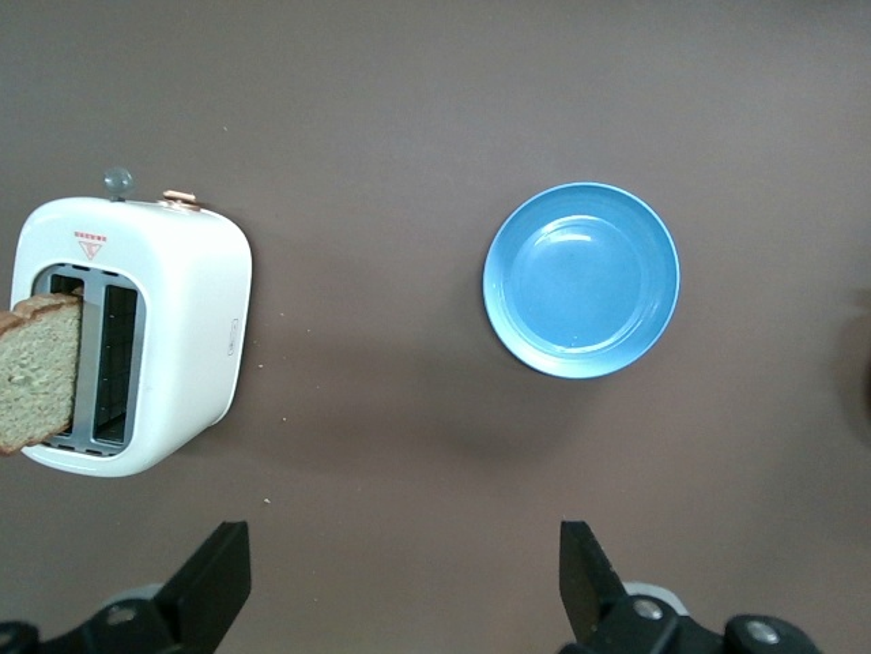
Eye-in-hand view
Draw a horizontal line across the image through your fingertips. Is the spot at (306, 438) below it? No.
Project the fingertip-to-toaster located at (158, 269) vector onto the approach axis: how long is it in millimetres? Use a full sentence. Depth-wise, along the approach, the toaster located at (158, 269) lies in front of the fingers by 240 millimeters.
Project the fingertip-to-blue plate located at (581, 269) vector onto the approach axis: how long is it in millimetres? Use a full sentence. Depth-wise, along the approach, the blue plate located at (581, 269) lies in front of the fingers by 393 millimeters.
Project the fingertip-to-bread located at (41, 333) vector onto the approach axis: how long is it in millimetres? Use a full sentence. Depth-wise, along the approach, the bread located at (41, 333) lies in front of the fingers by 213 millimeters.
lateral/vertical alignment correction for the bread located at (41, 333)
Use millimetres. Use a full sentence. Aligning the claw with the bread located at (41, 333) in the tool frame takes 275 millimeters left and 44 millimeters up.
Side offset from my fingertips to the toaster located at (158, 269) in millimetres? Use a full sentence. The left/right displacement of the toaster located at (158, 269) relative to the tool tip is 203 millimeters left.
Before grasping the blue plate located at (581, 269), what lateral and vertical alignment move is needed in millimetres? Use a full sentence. In the plane normal to the approach direction, the tool must move to align with the blue plate located at (581, 269) by 157 millimeters right and 94 millimeters up.
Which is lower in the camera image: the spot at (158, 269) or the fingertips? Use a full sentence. The fingertips are lower in the camera image.
